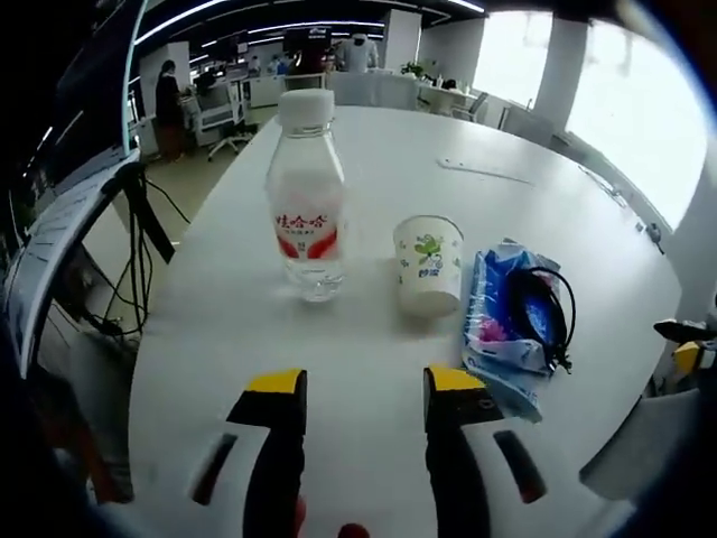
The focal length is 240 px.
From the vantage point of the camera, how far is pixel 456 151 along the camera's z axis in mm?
541

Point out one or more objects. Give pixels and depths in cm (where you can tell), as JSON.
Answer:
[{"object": "black cable coil", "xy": [538, 308]}, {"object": "thin pale strip", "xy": [482, 170], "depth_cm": 47.6}]

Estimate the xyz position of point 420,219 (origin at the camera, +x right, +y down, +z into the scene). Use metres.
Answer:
(0.051, -0.045, 0.216)

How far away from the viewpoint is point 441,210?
13.49 inches

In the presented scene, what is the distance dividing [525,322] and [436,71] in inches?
247.20

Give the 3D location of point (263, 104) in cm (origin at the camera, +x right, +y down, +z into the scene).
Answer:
(-232.8, -369.2, 407.0)

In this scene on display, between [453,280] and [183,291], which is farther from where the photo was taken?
[183,291]

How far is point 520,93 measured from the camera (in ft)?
7.39

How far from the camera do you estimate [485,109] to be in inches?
105.87

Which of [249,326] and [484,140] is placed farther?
[484,140]

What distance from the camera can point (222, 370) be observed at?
16.5cm

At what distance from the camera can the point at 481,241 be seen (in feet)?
0.99

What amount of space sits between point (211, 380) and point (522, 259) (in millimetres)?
335

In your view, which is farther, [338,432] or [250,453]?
[338,432]

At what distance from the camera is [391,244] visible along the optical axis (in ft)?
0.92

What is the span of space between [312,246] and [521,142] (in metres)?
1.22

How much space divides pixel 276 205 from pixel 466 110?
3478 millimetres

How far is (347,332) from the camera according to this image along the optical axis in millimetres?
204
